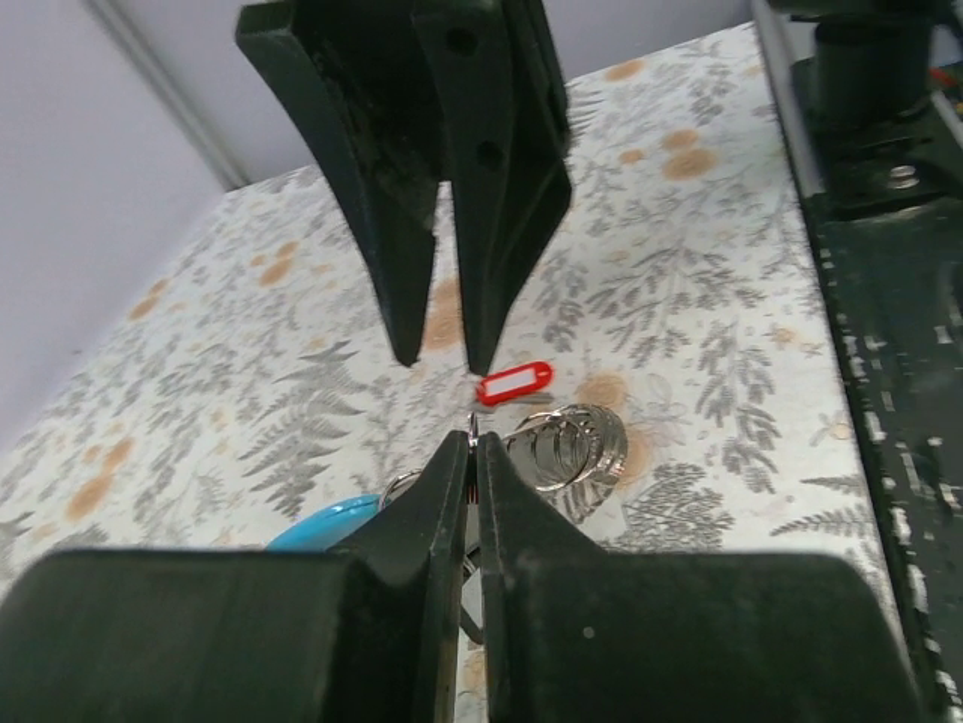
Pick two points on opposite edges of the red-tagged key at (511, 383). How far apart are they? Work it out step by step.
True span ≈ 4.6 cm
Opposite edges: (478, 395), (551, 370)
Span in pixels = √((551 − 478)² + (395 − 370)²) = 77 px
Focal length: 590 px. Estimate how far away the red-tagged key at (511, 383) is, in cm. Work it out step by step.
Depth = focal length × true span ÷ span in pixels = 590 × 4.6 ÷ 77 = 35.2 cm
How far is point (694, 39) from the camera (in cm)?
57.5
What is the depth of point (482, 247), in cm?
18.2
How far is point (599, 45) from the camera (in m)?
0.659
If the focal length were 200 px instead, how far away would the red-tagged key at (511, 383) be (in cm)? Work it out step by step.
Depth = focal length × true span ÷ span in pixels = 200 × 4.6 ÷ 77 = 11.9 cm
